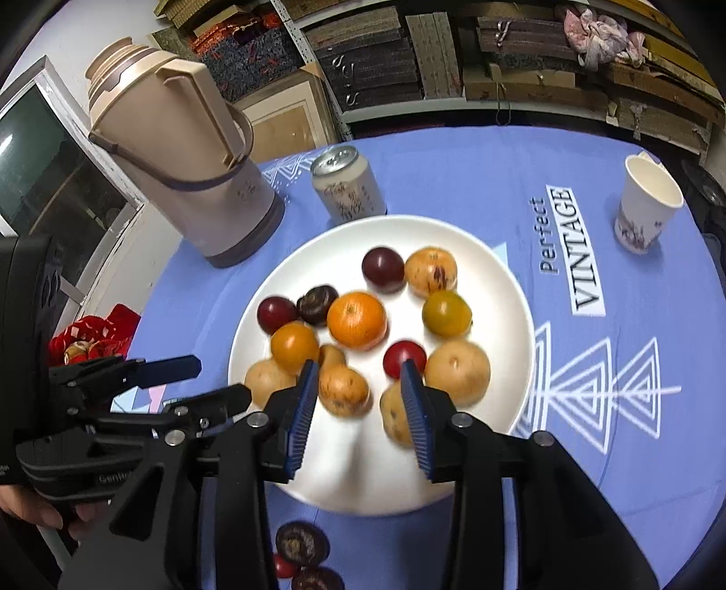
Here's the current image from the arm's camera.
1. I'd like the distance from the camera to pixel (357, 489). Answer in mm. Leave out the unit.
163
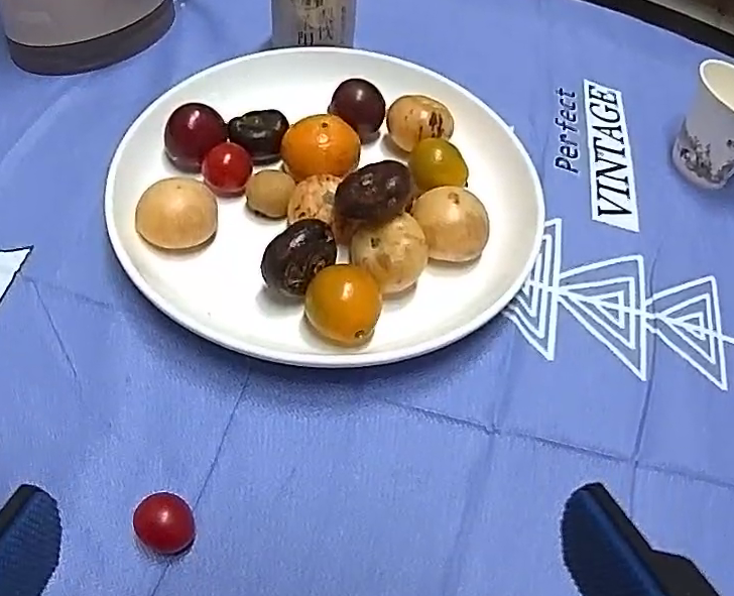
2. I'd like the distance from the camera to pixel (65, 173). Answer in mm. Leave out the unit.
381
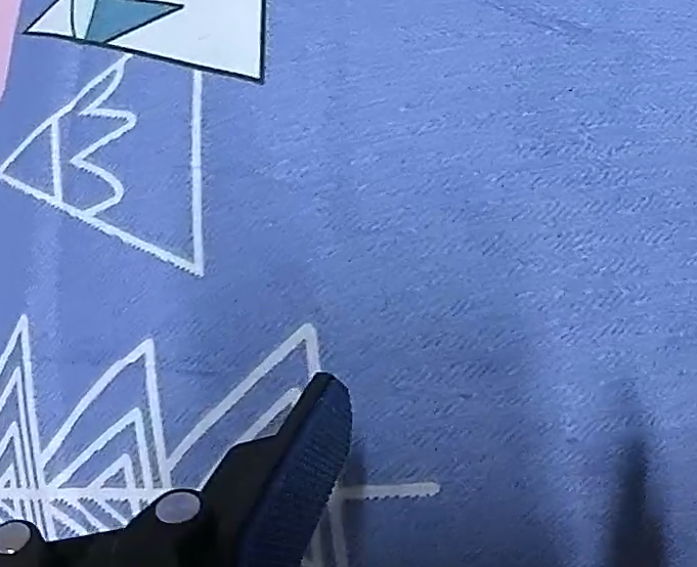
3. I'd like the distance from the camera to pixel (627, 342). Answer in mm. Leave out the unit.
162
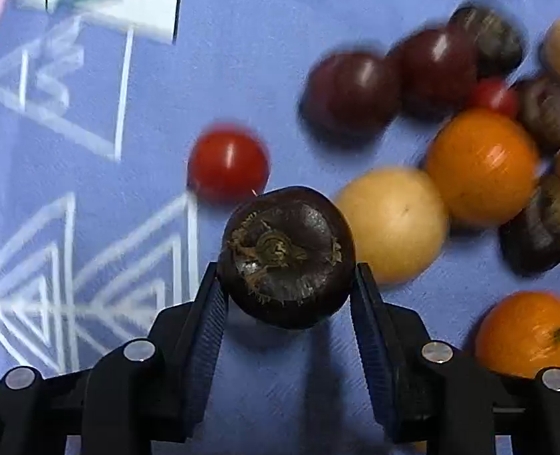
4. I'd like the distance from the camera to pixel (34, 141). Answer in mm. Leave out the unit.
161
